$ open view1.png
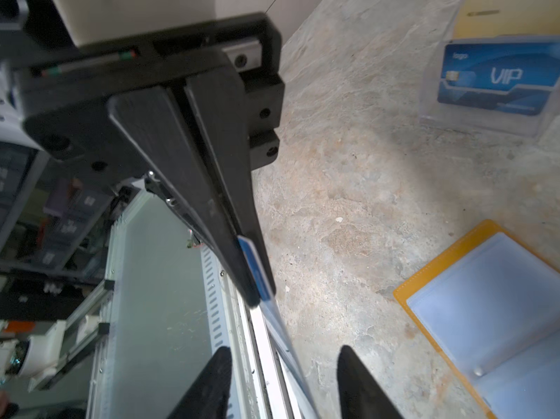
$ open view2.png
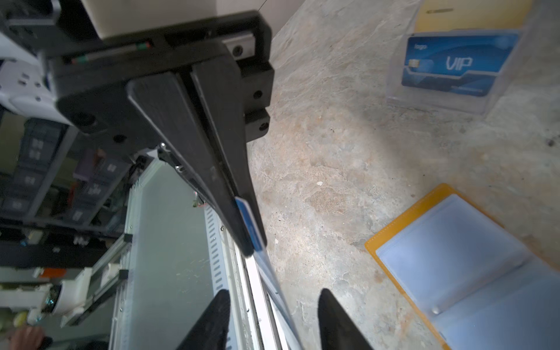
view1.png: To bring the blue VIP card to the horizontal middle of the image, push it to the left.
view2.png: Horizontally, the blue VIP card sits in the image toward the right.
